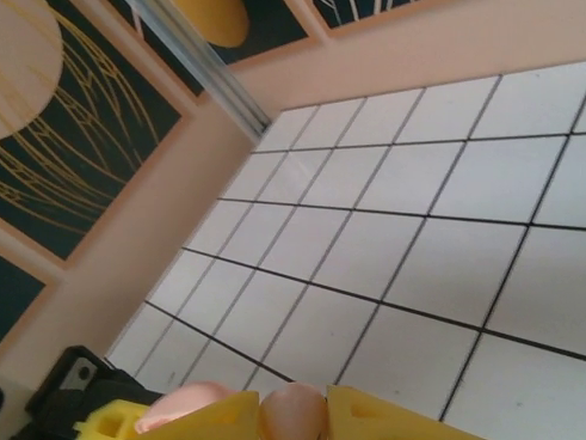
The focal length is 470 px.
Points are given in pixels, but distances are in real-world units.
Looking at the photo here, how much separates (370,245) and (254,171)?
32.3 cm

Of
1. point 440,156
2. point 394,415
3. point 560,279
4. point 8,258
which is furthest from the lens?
point 8,258

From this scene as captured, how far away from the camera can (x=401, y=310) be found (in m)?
0.412

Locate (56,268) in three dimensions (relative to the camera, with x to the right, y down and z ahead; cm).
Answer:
(-35.7, 7.3, 69.9)

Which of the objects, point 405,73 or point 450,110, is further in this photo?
point 405,73

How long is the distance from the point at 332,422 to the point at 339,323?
37.9 centimetres

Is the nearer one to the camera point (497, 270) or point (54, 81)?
point (497, 270)

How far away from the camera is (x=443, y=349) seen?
363mm

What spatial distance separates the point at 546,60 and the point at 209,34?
0.502 meters

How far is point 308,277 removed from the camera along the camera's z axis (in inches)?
20.26

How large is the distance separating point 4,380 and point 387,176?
0.438 meters

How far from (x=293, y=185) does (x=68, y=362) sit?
0.473 meters

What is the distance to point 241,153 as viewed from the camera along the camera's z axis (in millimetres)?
891

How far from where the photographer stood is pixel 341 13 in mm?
590

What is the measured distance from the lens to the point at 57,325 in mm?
702

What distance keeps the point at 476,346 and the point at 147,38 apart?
681 millimetres

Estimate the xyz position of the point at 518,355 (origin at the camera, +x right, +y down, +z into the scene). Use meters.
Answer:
(0.157, 0.094, 0.326)

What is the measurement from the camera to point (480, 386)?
328 millimetres

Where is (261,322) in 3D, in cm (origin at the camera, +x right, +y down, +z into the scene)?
(-3.4, 11.2, 51.4)

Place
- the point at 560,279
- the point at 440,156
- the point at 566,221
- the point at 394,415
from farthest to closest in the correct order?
the point at 440,156
the point at 566,221
the point at 560,279
the point at 394,415

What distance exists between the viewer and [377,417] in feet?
0.245

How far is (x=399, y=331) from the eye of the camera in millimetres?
399

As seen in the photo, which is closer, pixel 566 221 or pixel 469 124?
pixel 566 221
